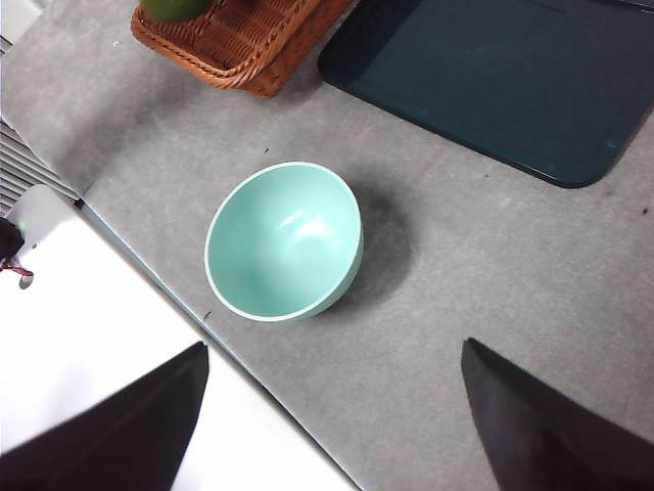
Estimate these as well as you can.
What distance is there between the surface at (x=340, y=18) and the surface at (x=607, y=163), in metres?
Approximately 0.285 m.
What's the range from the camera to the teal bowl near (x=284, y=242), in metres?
Approximately 0.380 m.
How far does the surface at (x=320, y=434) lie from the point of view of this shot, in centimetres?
Approximately 32.1 cm.
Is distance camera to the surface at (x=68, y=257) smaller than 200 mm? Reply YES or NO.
NO.
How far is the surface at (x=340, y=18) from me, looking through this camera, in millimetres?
Approximately 458 mm.
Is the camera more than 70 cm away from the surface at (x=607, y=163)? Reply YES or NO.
NO.
